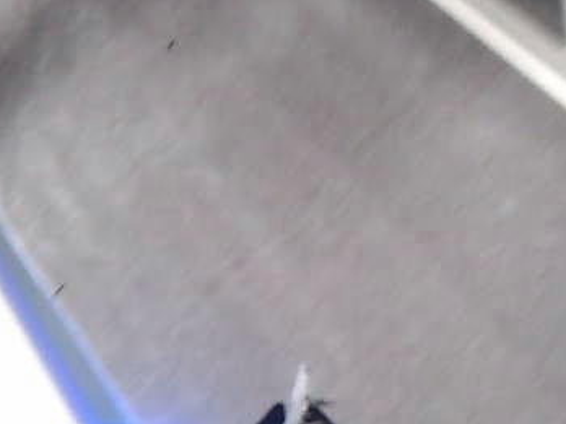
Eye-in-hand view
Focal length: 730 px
Input: Depth comparison between the spot at (28,359) and the spot at (465,354): which is farther?
Output: The spot at (28,359)
Input: How much further away from here is the spot at (36,389) than the spot at (491,98)? (Unit: cm)
Output: About 6.4 cm
Input: Depth to the spot at (285,306), please. (Unit: cm)
Output: About 37.7 cm
Input: How far does the spot at (465,354) sit from the spot at (36,389)? (Unit: cm)
Output: About 24.9 cm
Input: How far back from the lens is the spot at (189,267)? (Unit: cm)
Output: About 40.5 cm
Input: what depth is the spot at (256,31) at
(Unit: cm)
Output: About 42.6 cm
